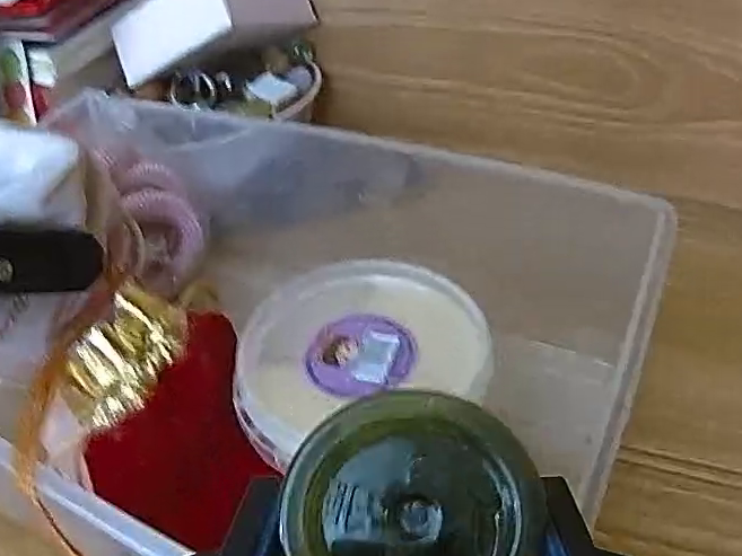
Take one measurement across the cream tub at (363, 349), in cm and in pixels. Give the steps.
True span ≈ 6.7 cm
Edge pixels: (234, 393), (477, 306)
Apparent span = √((477 - 234)² + (393 - 306)²) = 258 px
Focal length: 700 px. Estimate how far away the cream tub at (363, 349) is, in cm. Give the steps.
Depth = focal length · true span / apparent span = 700 · 6.7 / 258 = 18.2 cm
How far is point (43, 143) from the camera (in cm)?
15.9
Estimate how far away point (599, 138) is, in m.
0.325
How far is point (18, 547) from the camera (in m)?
0.211
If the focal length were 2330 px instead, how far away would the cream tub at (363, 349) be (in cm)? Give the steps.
Depth = focal length · true span / apparent span = 2330 · 6.7 / 258 = 60.5 cm
